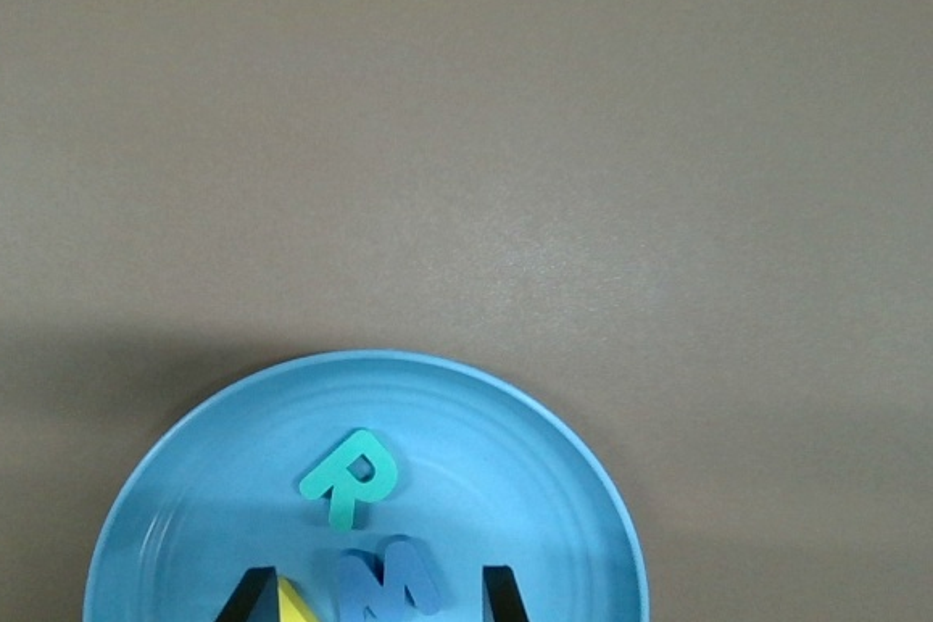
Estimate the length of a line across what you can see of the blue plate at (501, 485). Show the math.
True size ≈ 18.7 cm
Edge pixels: (95, 551), (640, 551)
Apparent size = 640 - 95 = 545 px
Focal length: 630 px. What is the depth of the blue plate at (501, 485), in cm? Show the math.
Depth = focal length × true size / apparent size = 630 × 18.7 / 545 = 21.6 cm
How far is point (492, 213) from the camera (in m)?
0.234
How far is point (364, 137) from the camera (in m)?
0.229
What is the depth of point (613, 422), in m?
0.242
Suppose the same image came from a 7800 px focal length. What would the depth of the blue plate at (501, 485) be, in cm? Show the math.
Depth = focal length × true size / apparent size = 7800 × 18.7 / 545 = 267.6 cm
